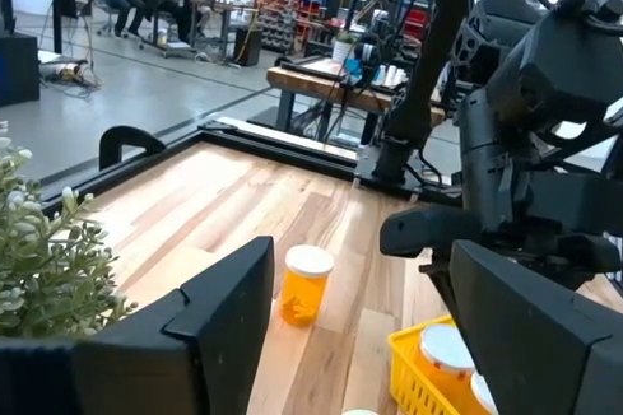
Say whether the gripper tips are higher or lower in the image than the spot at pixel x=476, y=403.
higher
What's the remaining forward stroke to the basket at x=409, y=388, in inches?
5.9 inches
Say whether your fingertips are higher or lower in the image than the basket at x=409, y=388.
higher
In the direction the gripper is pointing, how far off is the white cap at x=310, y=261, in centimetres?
24.0 centimetres
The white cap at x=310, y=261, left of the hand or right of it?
left
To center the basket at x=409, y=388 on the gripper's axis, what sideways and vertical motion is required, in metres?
0.050 metres right, 0.198 metres down
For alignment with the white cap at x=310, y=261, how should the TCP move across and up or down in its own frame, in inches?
1.2 inches left, 5.4 inches down
